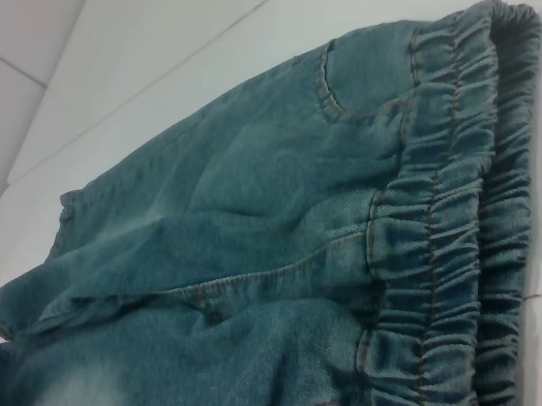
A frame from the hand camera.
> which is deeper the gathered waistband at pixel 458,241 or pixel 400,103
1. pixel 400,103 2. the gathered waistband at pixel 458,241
1. pixel 400,103
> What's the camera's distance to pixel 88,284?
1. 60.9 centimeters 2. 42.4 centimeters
2. 42.4 centimeters
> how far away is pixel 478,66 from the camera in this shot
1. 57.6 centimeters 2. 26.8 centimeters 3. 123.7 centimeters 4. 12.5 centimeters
2. 26.8 centimeters
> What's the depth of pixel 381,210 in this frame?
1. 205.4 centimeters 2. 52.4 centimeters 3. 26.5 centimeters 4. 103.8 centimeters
3. 26.5 centimeters
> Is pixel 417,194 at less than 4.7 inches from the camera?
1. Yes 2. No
2. No
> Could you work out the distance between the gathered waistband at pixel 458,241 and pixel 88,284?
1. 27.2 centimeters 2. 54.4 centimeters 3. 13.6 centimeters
1. 27.2 centimeters
